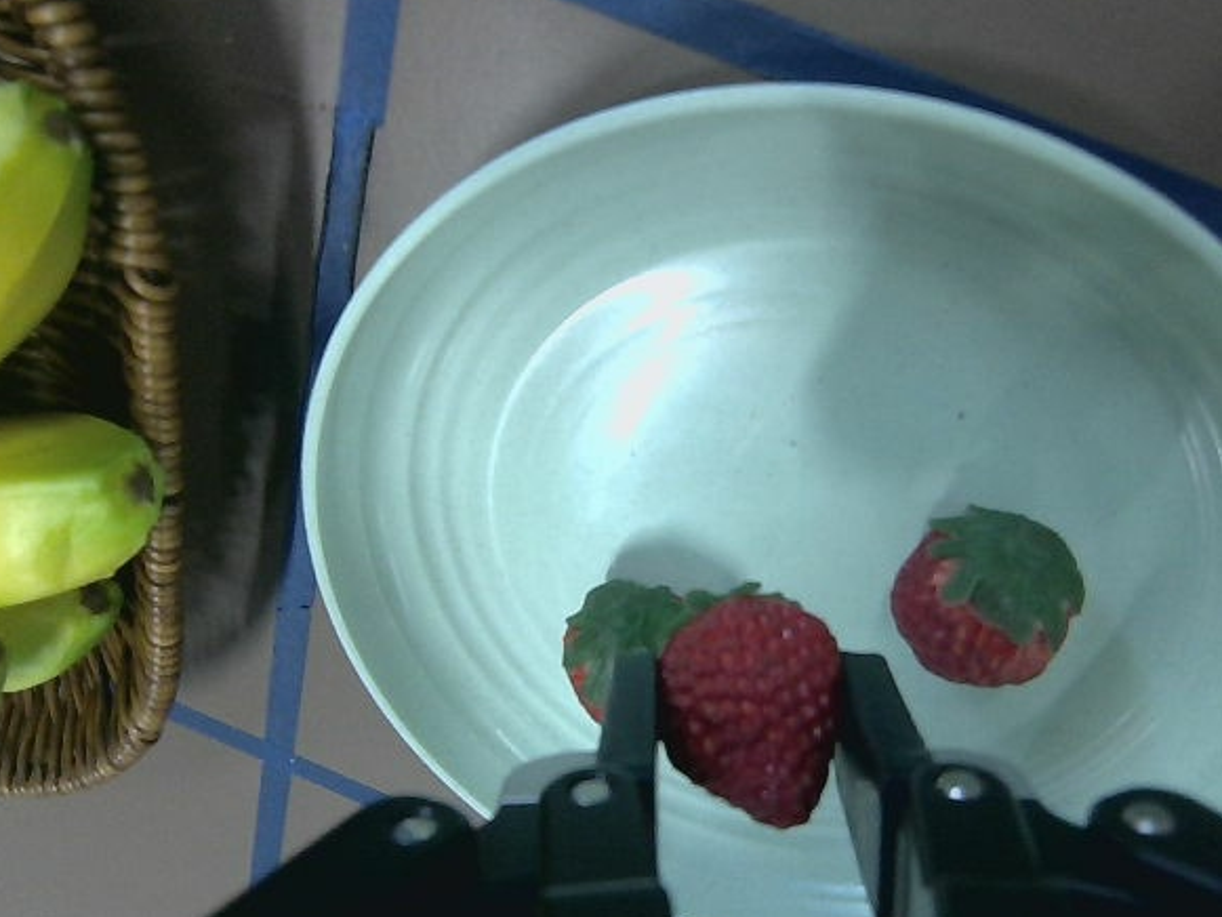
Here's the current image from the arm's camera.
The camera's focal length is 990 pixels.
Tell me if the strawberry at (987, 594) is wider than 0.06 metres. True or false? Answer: false
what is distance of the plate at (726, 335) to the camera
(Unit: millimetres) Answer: 179
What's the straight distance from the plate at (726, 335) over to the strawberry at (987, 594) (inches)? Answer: 2.5
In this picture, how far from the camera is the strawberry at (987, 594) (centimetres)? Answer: 16.6
